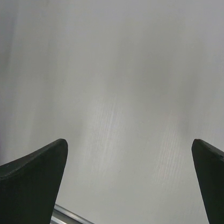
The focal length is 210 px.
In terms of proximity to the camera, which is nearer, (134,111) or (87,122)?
(134,111)

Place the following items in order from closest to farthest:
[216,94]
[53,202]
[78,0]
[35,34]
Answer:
[53,202] < [216,94] < [78,0] < [35,34]

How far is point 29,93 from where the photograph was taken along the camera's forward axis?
527 millimetres

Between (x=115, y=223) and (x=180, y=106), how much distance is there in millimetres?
265

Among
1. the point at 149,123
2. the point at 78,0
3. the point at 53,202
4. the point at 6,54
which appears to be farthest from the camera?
the point at 6,54

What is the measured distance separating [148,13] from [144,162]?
28.7 cm

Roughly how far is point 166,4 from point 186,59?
0.374 feet

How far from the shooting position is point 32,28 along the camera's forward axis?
0.532 meters

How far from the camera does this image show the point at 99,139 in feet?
1.433

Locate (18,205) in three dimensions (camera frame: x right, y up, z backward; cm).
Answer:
(-3.8, -3.9, -9.0)

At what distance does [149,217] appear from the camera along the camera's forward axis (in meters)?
0.387

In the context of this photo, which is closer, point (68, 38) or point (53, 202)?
point (53, 202)

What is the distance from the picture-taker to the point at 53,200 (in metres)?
0.127

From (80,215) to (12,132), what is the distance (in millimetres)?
262

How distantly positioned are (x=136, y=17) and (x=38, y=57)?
0.831 ft

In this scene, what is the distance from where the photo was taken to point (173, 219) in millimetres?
367

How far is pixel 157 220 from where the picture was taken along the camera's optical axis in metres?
0.380

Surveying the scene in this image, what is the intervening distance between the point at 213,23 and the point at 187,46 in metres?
0.059

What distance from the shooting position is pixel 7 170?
0.092 metres

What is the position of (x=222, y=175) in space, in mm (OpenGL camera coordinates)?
(53, -30, -95)

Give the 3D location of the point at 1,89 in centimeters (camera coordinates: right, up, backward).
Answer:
(-28.3, 5.7, -57.1)

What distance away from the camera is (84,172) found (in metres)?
0.452

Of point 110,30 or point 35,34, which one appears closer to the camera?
point 110,30
